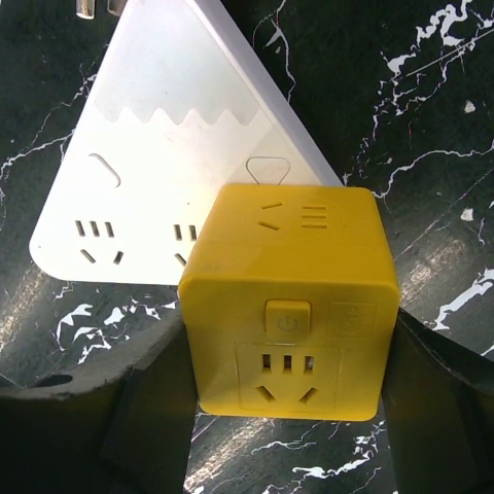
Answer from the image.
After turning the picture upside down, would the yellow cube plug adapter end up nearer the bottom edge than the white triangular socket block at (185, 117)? no
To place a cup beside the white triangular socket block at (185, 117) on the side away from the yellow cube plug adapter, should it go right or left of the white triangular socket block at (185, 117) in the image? left
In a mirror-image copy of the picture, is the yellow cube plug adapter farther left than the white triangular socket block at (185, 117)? yes
